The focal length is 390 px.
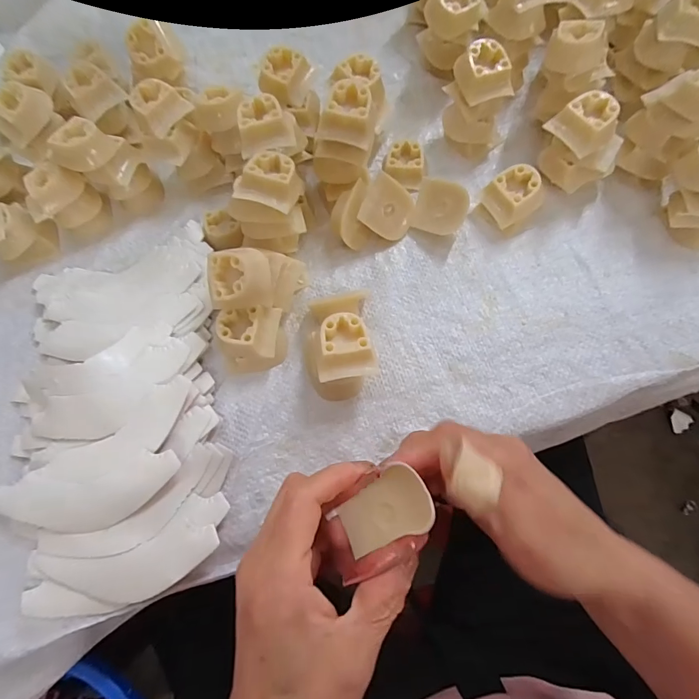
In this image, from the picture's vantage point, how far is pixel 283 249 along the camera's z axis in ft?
0.982

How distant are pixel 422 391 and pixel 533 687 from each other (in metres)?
0.227

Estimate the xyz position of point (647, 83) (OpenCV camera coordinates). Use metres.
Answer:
(0.242, -0.216, 0.320)

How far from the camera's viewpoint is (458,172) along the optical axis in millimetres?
342

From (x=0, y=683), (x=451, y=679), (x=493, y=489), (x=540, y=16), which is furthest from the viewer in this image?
(x=540, y=16)

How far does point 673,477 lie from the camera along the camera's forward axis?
916 millimetres

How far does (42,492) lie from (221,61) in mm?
416

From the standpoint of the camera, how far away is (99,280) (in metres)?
0.314

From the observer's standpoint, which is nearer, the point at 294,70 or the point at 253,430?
the point at 253,430

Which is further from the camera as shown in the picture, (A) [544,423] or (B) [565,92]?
(B) [565,92]

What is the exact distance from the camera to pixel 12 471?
27.5 centimetres

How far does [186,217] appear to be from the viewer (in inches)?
13.28

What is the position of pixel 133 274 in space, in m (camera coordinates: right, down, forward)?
(-0.171, -0.059, 0.314)

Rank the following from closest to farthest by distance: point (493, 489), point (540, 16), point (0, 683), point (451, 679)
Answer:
1. point (493, 489)
2. point (0, 683)
3. point (451, 679)
4. point (540, 16)

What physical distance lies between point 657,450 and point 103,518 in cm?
112.1

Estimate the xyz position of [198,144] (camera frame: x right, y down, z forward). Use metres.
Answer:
(-0.122, -0.165, 0.318)

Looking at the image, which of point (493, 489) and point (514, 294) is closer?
point (493, 489)

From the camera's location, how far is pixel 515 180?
306 mm

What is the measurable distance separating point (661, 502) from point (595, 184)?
910 mm

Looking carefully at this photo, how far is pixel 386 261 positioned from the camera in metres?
0.316

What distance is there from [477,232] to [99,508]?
0.335m

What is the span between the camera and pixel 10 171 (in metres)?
0.336

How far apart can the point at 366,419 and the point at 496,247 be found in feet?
0.568
